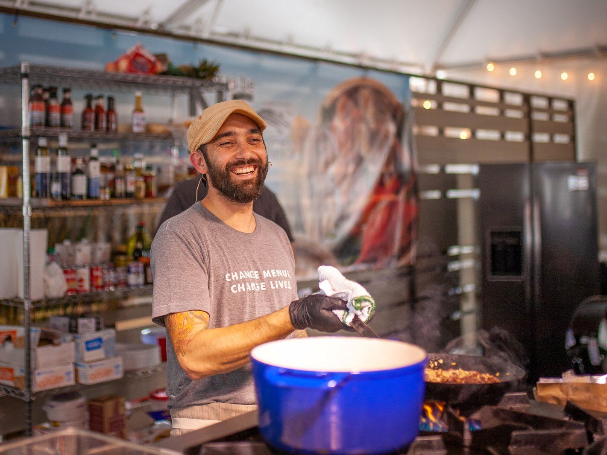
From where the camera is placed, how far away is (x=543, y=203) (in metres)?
5.22

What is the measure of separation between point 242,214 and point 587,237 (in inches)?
169

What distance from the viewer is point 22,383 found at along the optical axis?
313 cm

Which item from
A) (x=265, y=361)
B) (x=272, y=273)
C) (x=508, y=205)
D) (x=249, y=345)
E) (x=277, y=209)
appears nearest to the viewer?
(x=265, y=361)

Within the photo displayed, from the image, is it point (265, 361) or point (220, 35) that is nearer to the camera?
point (265, 361)

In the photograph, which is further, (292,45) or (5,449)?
(292,45)

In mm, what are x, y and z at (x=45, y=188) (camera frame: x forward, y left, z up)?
(3242, 1323, 200)

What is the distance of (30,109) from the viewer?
3.16m

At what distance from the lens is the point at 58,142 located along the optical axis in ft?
11.3

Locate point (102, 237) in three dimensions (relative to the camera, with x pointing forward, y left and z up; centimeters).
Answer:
(374, 119, -6)

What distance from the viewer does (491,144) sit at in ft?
20.0

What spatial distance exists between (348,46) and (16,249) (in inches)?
114

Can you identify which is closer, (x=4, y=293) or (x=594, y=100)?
(x=4, y=293)

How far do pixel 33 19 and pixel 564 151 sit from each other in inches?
205

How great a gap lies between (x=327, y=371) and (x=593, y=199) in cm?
500

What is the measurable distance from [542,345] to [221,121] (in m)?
4.44

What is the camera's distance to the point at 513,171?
17.1ft

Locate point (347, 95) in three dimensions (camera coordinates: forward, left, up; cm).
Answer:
(489, -34, 104)

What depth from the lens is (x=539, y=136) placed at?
261 inches

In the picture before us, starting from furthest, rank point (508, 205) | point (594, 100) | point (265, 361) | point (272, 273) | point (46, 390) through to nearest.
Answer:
point (594, 100) → point (508, 205) → point (46, 390) → point (272, 273) → point (265, 361)

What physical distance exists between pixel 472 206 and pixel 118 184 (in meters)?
3.72

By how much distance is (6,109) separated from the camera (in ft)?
11.2

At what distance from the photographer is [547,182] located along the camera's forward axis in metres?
5.23
